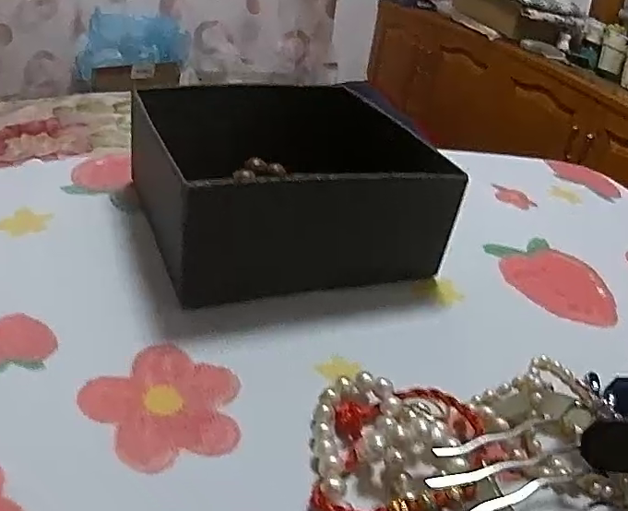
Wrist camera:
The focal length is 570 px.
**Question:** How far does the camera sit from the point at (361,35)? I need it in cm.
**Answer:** Depth: 228.9 cm.

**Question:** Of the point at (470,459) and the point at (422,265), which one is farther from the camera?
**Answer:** Farther: the point at (422,265)

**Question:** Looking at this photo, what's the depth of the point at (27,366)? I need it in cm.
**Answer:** About 18.7 cm from the camera.

